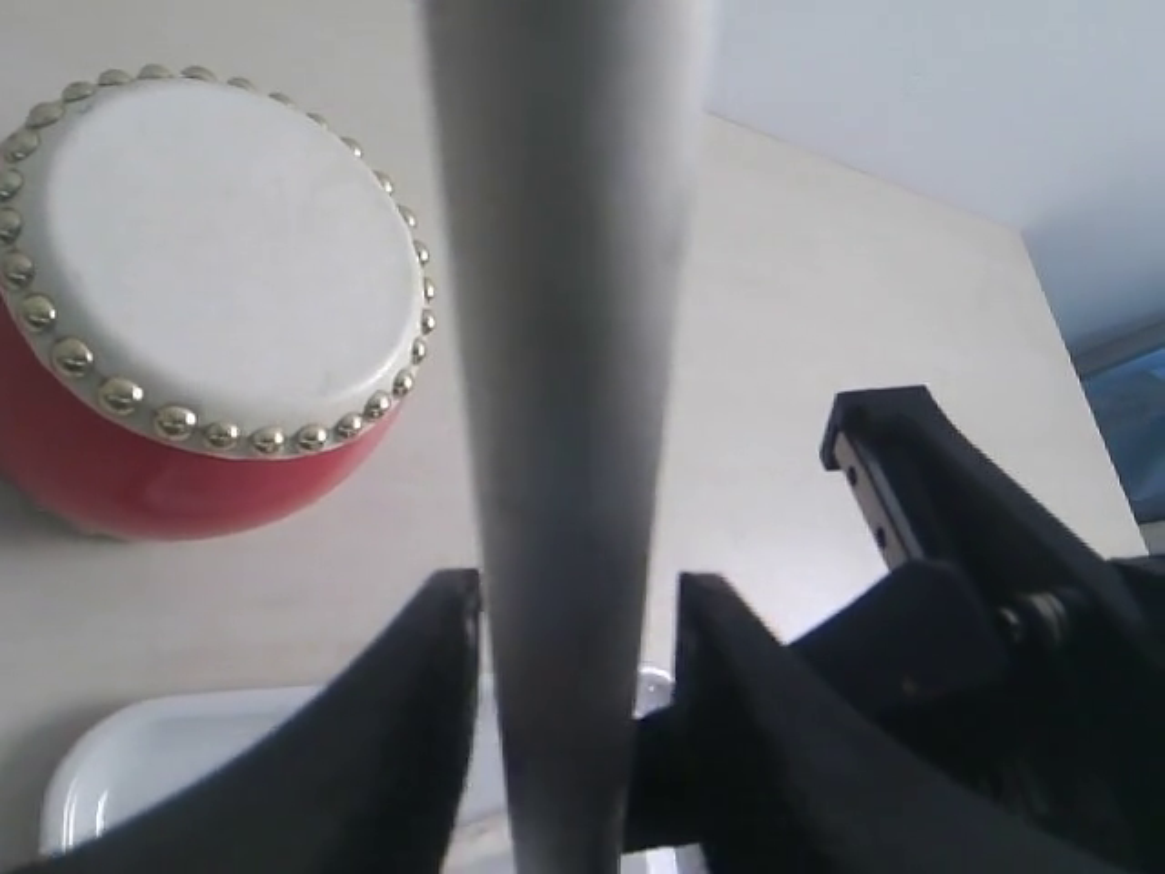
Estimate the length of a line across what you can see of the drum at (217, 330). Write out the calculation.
Physical span ≈ 13.6 cm
Edge pixels: (217, 82), (217, 534)
Span in pixels = 534 − 82 = 452 px
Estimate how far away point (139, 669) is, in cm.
29.5
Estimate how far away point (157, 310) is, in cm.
23.2
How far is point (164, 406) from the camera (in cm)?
22.9
